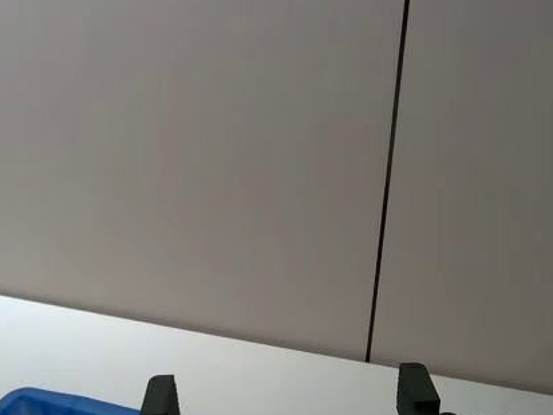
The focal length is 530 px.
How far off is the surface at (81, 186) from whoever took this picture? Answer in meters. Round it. 0.60 m
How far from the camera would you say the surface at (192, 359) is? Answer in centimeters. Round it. 55 cm
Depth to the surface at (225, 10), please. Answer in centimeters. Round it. 50 cm
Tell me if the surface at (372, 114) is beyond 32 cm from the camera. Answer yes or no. Yes
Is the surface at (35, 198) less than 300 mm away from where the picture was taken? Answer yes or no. No
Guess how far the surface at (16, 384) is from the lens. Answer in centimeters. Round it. 51 cm
